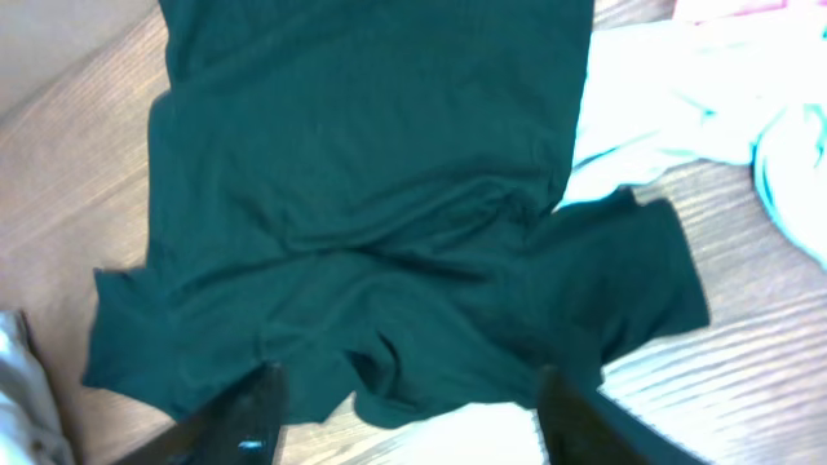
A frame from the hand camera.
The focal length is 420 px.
### Given that the black fabric at 366,258 won't move, must the light blue cloth at 707,91 go left or right to reach it?
left

### Moving the gripper 20 cm ahead, are its fingertips left short of the black fabric at 366,258? Return a boolean.
true

### To put the light blue cloth at 707,91 at the black fabric at 366,258, which way in the frame must it move? Answer with up or down.
down

